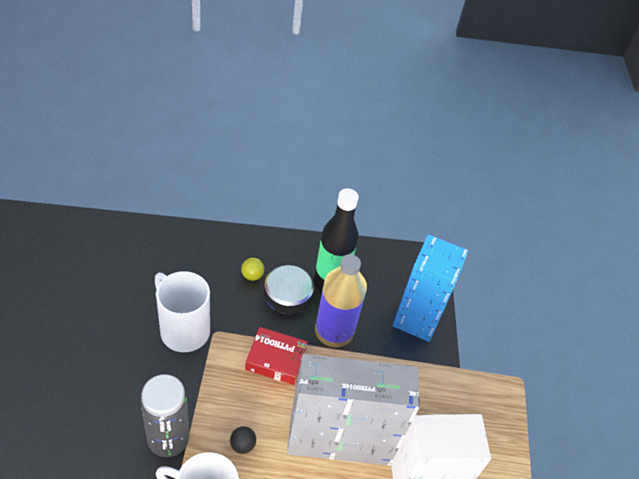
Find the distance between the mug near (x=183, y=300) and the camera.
1.21 m
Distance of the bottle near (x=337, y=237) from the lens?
1.18 m
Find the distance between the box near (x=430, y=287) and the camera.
1.15 m
